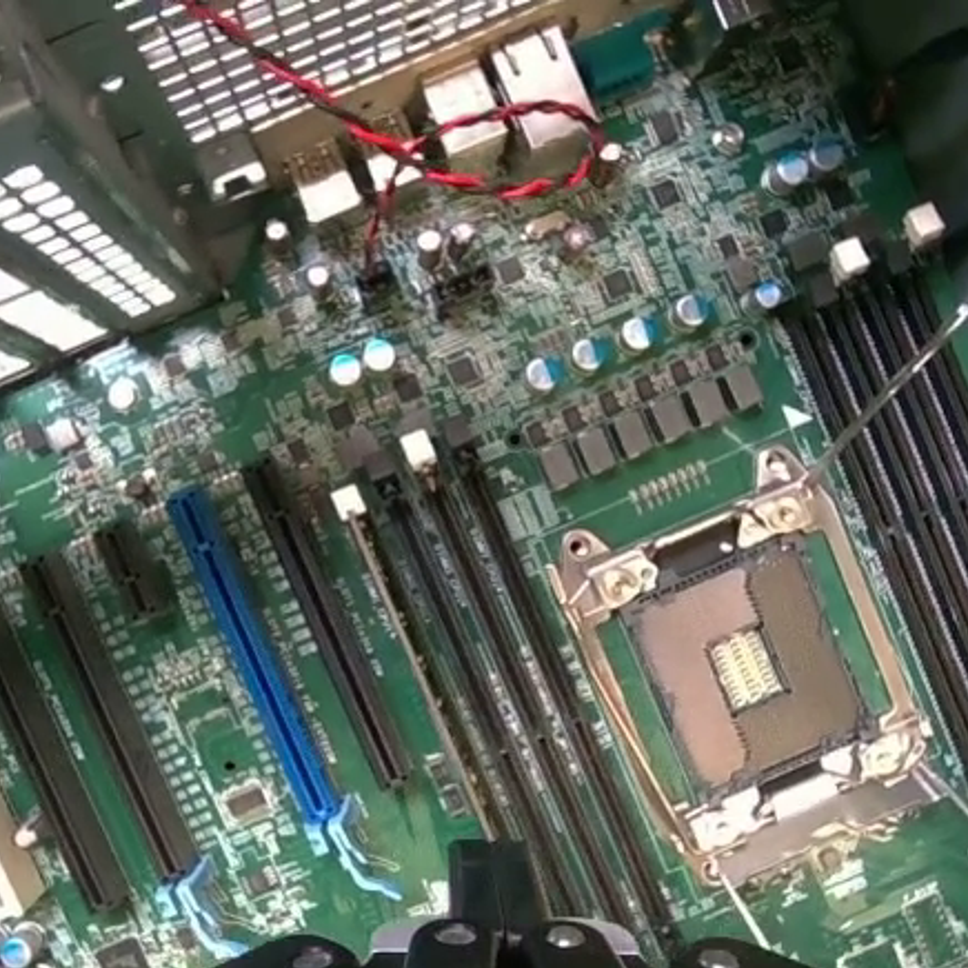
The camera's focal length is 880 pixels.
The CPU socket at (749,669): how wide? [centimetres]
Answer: ~7.8 cm.
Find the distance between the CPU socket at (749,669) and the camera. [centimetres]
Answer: ~23.2 cm.
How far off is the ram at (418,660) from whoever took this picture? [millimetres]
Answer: ~229 mm.
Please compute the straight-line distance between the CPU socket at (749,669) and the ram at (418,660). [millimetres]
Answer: ~88 mm.
